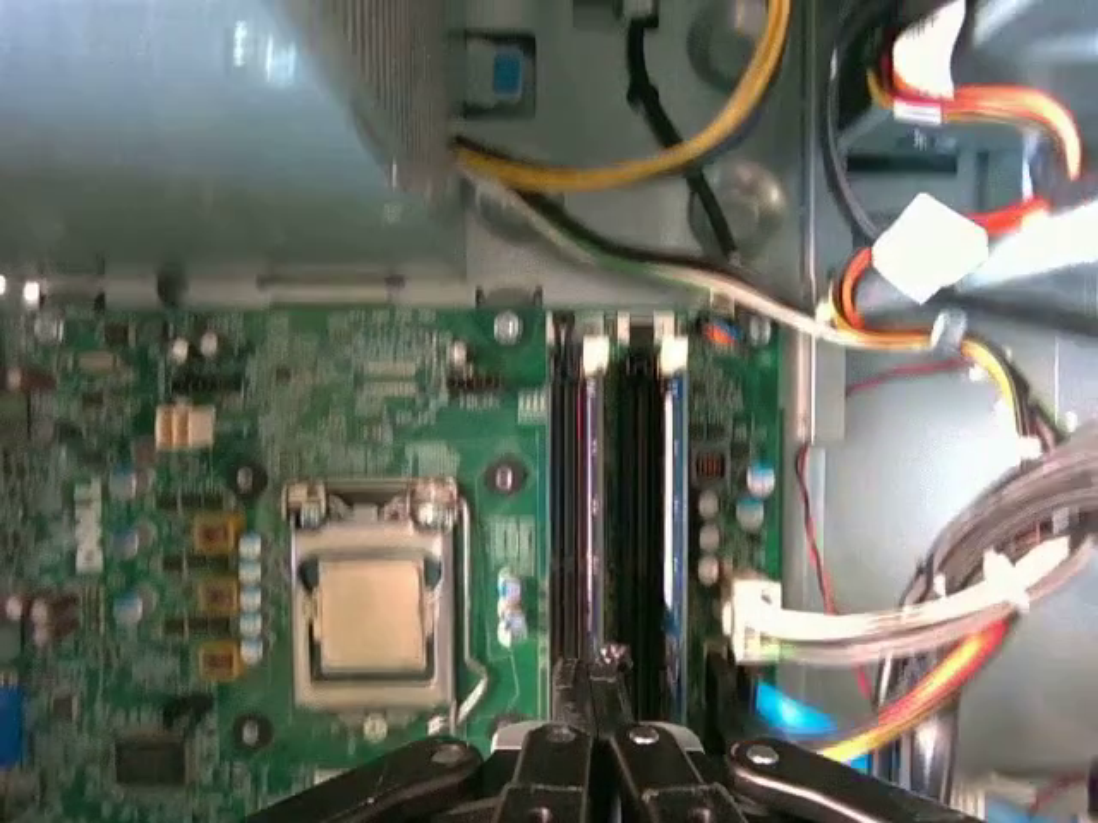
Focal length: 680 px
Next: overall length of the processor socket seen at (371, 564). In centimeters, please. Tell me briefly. Maybe 6.5 cm.
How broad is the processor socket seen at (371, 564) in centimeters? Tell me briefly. Roughly 4.5 cm.
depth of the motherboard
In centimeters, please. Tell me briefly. That's 19.3 cm.
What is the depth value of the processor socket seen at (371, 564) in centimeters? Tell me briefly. I'd estimate 19.3 cm.
